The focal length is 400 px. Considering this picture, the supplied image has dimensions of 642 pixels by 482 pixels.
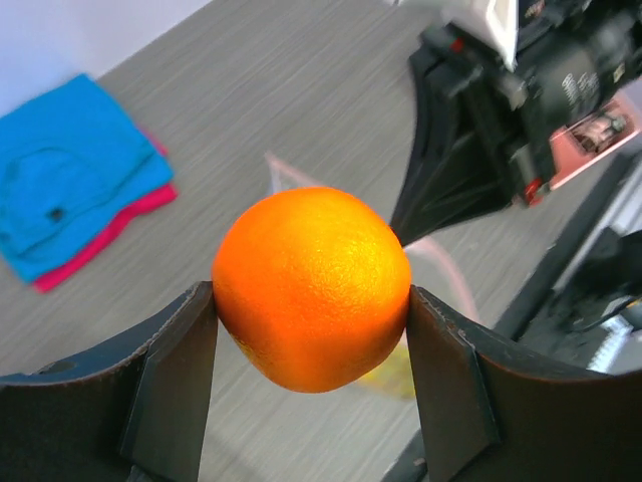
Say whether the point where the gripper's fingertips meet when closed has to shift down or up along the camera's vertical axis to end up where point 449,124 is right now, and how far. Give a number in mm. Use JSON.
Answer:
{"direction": "up", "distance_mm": 78}

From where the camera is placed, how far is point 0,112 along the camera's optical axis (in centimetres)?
52.6

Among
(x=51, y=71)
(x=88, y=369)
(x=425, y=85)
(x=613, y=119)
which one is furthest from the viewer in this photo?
(x=613, y=119)

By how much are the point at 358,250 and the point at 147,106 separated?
59.6 centimetres

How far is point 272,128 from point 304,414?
0.424 m

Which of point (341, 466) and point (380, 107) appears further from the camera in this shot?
point (380, 107)

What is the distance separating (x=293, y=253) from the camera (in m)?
0.120

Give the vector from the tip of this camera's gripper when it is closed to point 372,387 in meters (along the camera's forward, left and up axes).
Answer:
(0.387, -0.073, -0.178)

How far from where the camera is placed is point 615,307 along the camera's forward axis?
60.1cm

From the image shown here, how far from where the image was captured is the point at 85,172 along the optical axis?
532mm

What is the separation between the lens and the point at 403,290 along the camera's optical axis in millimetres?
133

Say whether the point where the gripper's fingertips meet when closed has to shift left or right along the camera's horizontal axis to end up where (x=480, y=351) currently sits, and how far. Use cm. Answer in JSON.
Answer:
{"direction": "right", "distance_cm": 3.7}

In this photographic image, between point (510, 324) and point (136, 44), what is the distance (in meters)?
0.728

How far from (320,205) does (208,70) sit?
0.601 metres

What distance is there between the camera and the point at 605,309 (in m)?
0.600

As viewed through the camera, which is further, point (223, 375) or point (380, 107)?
point (380, 107)

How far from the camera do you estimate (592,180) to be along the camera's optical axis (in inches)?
26.84

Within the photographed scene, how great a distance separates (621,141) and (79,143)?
2.624ft

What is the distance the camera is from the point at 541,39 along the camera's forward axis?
19.6 centimetres

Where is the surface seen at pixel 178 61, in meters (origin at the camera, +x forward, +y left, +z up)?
(0.634, 0.233, 0.294)

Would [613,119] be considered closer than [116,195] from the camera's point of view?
No

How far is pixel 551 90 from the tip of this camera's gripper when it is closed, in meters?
0.155

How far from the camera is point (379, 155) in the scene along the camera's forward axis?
63.5 cm

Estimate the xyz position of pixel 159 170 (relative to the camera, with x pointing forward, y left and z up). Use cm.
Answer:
(54.7, 22.6, 10.2)

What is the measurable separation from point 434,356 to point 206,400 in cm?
7.2

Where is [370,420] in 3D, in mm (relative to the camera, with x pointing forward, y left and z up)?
(525, -65, -237)

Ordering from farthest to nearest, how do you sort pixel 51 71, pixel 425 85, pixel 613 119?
pixel 613 119 → pixel 51 71 → pixel 425 85
